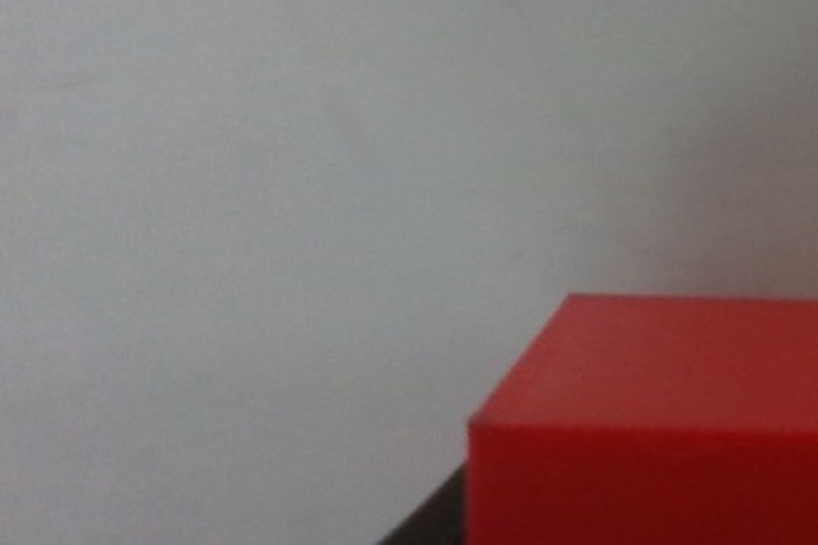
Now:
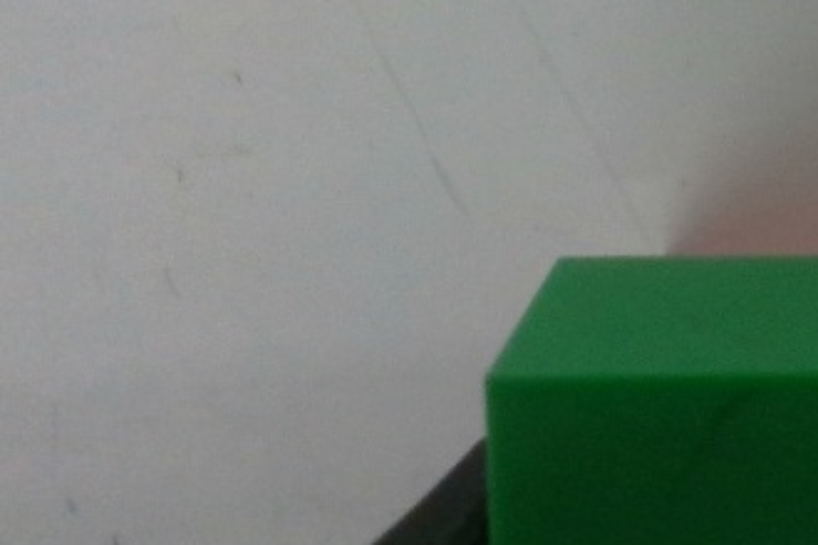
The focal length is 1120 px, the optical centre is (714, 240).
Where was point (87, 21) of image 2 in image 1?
out of view
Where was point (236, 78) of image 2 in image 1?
out of view
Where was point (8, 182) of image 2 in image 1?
out of view
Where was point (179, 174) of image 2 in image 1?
[8, 117]
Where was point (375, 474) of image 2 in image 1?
[273, 504]
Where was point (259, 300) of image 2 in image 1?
[116, 282]
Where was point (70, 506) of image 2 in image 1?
out of view
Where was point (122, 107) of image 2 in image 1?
out of view
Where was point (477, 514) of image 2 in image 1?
on the gripper
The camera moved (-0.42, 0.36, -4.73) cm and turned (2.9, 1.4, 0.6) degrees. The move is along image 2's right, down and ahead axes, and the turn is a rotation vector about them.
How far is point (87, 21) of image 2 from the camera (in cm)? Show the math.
Match in image 1: out of view, so can't triangulate
Estimated depth ≈ 18.8 cm
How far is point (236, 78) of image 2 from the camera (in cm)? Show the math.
Match in image 1: out of view, so can't triangulate
Estimated depth ≈ 18.9 cm
